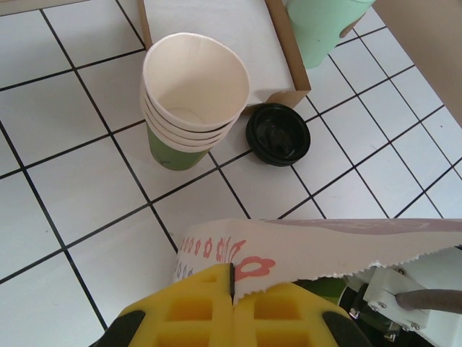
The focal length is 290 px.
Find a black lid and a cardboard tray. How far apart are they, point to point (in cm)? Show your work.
Black lid: at (276, 131), depth ≈ 40.5 cm
Cardboard tray: at (289, 97), depth ≈ 40.1 cm
Offset in the image plane ≈ 5.0 cm
Depth offset = 40.5 - 40.1 = 0.4 cm
Total distance = sqrt(offset in the image plane^2 + depth offset^2) = sqrt(5.0^2 + 0.4^2) = 5.0 cm
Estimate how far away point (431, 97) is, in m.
0.565
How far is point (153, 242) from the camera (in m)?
0.328
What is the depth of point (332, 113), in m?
0.471
